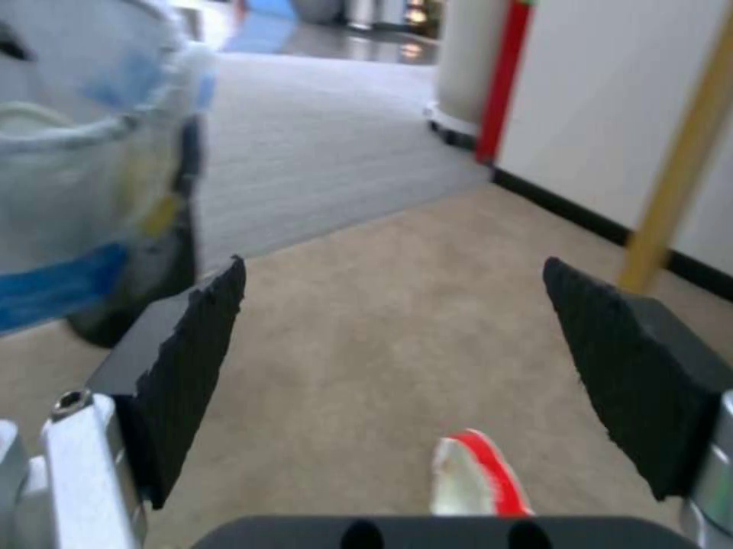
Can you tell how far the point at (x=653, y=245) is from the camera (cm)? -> Somewhere near 61.2 centimeters.
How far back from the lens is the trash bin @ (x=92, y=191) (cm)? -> Estimated at 29.3 centimeters.
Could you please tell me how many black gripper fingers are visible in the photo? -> There are two black gripper fingers visible.
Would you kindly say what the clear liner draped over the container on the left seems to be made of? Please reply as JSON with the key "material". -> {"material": "plastic"}
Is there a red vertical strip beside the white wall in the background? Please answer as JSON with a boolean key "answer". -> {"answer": true}
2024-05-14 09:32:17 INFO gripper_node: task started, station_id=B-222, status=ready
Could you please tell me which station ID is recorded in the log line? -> Station ID B-222
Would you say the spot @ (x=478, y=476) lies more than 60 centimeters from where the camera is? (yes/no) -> No.
